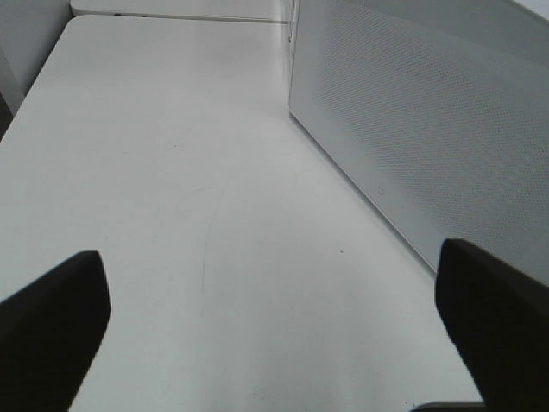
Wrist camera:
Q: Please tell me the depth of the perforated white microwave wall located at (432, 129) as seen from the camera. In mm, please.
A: Its depth is about 345 millimetres.
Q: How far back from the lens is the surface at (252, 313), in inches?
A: It's 14.9 inches away.
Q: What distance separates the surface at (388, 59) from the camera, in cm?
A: I'd estimate 35.7 centimetres.
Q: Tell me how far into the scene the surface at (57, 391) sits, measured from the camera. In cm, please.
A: It's roughly 9.7 centimetres from the lens.
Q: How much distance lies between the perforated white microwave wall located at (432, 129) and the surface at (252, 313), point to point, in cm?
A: It comes to 21.7 centimetres.
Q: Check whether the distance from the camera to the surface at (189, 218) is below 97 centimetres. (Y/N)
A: Y.
